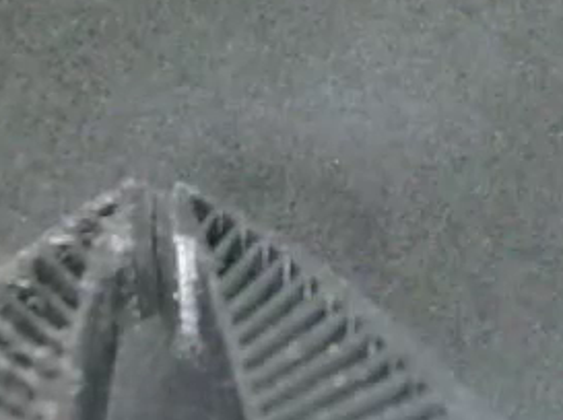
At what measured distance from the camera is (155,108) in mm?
154

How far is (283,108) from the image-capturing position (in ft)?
0.53

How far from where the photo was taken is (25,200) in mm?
148

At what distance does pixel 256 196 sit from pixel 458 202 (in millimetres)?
37

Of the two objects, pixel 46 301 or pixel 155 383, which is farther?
pixel 155 383

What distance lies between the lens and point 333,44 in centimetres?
16.3

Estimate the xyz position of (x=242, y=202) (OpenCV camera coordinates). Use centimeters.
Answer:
(-0.7, -0.1, 15.7)

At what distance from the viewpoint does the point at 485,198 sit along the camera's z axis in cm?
17.0

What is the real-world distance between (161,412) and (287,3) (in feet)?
0.23

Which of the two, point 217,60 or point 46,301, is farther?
point 217,60

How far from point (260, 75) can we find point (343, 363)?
0.233ft

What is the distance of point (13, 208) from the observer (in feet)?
0.48

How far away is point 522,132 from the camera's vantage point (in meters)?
0.17

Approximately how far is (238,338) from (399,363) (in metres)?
0.02

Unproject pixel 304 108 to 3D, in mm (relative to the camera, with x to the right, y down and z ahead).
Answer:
(4, -18, 161)

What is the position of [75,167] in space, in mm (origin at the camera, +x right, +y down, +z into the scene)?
(-33, -7, 150)

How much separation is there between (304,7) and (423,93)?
0.087 ft

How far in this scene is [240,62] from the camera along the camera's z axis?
0.520 feet

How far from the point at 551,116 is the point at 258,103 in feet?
0.18

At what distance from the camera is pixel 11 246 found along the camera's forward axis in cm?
14.6
